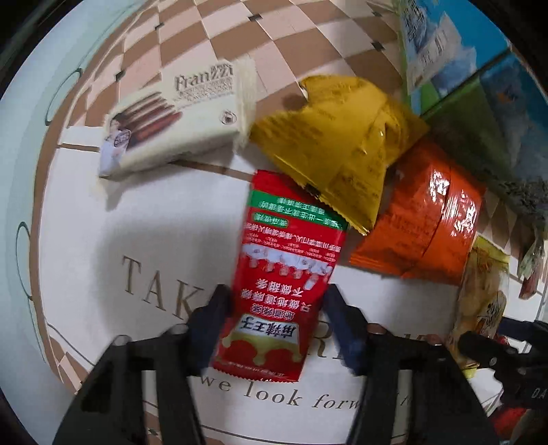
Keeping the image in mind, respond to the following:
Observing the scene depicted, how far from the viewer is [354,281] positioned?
0.442 ft

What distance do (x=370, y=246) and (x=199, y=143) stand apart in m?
0.12

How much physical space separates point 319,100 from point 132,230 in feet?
0.51

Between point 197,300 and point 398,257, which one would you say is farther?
point 197,300

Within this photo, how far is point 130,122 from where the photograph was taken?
0.339 feet

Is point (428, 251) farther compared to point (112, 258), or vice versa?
point (112, 258)

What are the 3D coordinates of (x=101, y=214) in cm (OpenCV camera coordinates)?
(-15.1, -1.5, 13.6)

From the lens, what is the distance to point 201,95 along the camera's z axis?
103mm

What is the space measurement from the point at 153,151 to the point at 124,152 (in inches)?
0.98

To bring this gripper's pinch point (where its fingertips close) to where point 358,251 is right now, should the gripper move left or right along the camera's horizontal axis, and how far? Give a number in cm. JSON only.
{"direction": "right", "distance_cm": 5.1}

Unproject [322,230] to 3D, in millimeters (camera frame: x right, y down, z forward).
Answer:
(28, -1, 123)

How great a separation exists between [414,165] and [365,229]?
0.06m

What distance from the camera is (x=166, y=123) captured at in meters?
0.10

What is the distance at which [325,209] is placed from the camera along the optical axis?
122 millimetres

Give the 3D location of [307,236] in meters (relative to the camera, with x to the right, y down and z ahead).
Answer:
(0.019, 0.003, 0.123)

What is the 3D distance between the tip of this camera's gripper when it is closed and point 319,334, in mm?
51

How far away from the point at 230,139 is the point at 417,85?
0.474ft

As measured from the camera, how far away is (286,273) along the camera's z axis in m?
0.12

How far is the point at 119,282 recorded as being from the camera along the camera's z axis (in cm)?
13.8

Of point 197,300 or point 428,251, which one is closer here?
point 428,251

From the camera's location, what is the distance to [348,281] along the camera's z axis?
0.442 feet

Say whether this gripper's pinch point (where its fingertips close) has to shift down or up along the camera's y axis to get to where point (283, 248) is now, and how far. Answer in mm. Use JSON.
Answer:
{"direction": "up", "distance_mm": 25}

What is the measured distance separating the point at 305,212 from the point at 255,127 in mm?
57

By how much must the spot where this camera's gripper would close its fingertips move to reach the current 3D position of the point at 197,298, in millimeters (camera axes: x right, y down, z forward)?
(-55, 13, 7)

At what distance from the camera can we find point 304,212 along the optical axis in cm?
12.3
